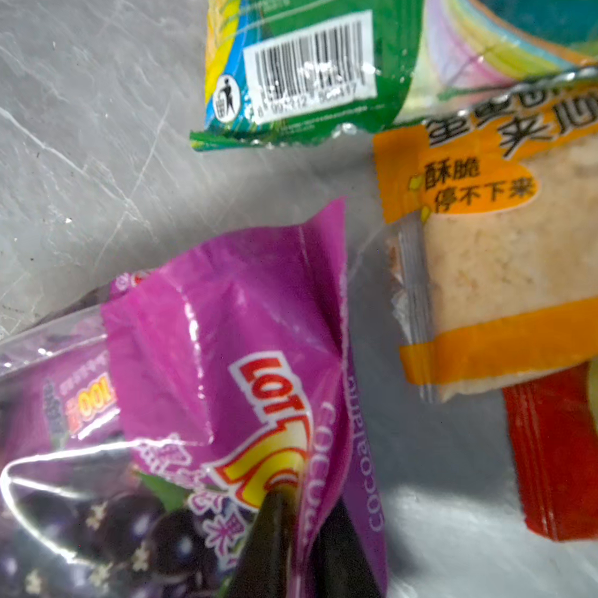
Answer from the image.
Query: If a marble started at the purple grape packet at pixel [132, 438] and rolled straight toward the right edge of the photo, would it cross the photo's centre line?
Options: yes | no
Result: yes
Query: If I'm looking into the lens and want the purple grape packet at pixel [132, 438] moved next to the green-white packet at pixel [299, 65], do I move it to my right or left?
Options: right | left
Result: left
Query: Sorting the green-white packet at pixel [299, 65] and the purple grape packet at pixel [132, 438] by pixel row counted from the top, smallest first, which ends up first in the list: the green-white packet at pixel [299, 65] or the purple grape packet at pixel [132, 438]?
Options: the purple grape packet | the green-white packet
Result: the green-white packet
